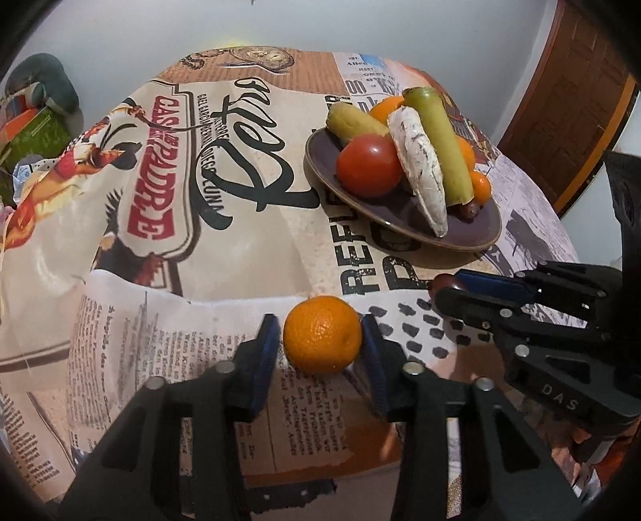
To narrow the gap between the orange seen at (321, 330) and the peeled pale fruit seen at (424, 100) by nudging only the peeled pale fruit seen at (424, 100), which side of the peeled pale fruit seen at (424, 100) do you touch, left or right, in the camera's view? right
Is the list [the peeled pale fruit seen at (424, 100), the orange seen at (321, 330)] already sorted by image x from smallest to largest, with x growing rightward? no
